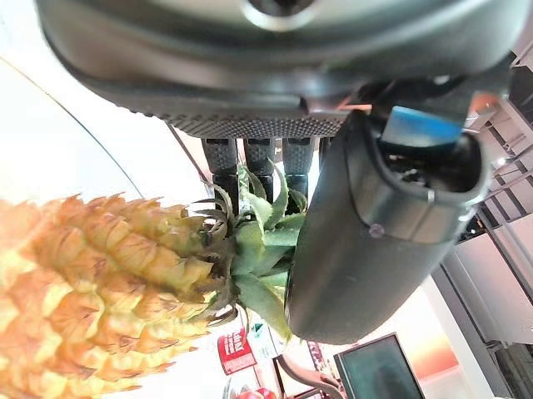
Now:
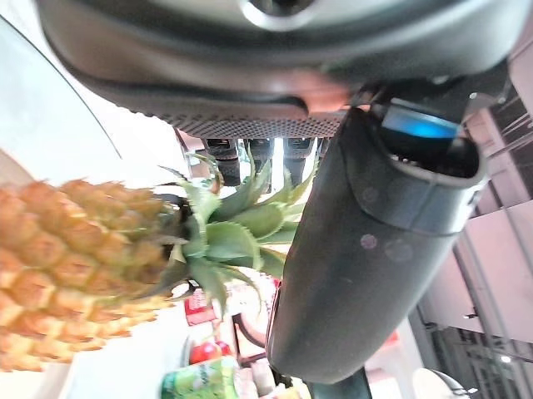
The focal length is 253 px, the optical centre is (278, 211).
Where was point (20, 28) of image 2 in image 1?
[25, 64]
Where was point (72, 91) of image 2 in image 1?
[86, 127]
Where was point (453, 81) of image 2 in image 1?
on the gripper
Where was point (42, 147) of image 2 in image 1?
[52, 184]
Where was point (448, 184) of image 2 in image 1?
on the gripper
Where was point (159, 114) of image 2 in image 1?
on the gripper
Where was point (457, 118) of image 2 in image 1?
on the gripper
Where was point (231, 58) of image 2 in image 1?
on the gripper
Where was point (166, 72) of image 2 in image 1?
on the gripper
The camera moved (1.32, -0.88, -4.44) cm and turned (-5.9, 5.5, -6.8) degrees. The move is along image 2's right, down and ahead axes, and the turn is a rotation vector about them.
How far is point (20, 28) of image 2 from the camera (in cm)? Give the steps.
Match in image 1: (25, 64)
Lens distortion: too large to triangulate
Estimated depth ≈ 23.0 cm
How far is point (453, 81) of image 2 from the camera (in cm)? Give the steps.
Match in image 1: it moves with the camera, so can't triangulate
Estimated depth ≈ 5.2 cm
